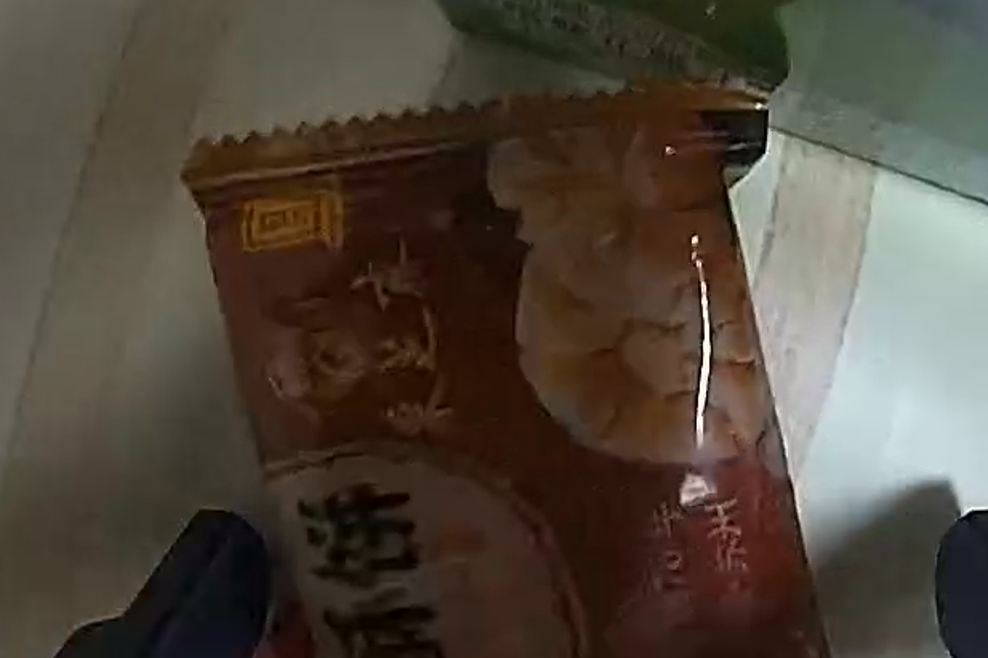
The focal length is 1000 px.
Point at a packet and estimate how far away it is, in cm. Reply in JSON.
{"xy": [495, 335], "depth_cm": 9.8}
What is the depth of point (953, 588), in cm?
11.4
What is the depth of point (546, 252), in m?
0.10
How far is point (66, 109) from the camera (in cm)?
12.1
